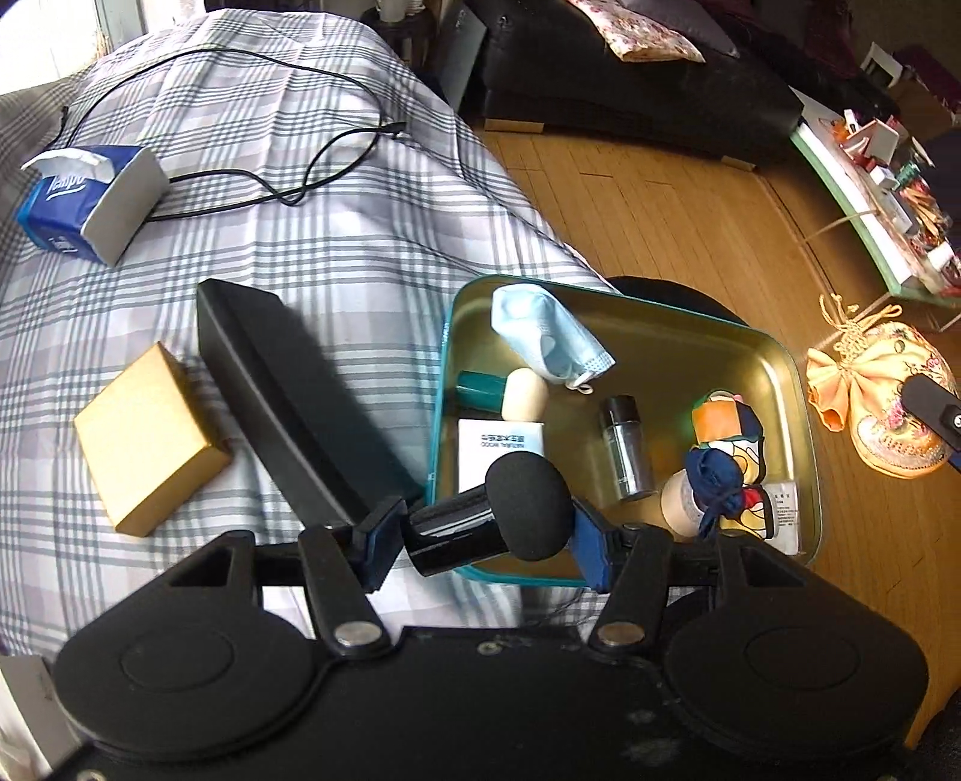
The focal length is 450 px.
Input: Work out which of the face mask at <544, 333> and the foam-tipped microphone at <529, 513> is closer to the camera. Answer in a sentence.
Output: Of the face mask at <544, 333> and the foam-tipped microphone at <529, 513>, the shallower in depth is the foam-tipped microphone.
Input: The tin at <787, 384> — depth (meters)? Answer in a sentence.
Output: The depth of the tin at <787, 384> is 0.34 meters.
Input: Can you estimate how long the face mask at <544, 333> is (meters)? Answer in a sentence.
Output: The longest visible dimension of the face mask at <544, 333> is 0.08 meters.
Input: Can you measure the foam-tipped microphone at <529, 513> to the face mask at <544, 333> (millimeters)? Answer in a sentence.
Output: A straight line from the foam-tipped microphone at <529, 513> to the face mask at <544, 333> would be 151 millimeters long.
